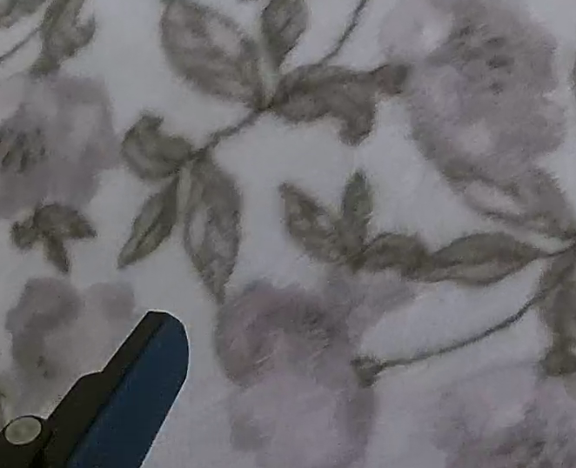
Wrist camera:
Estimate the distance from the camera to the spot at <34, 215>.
Somewhere near 7.0 inches.
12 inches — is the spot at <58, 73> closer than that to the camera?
yes
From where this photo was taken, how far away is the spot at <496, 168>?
Roughly 6.3 inches from the viewpoint.
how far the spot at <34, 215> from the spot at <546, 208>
Estimated: 6.9 inches.
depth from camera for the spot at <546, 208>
6.1 inches.
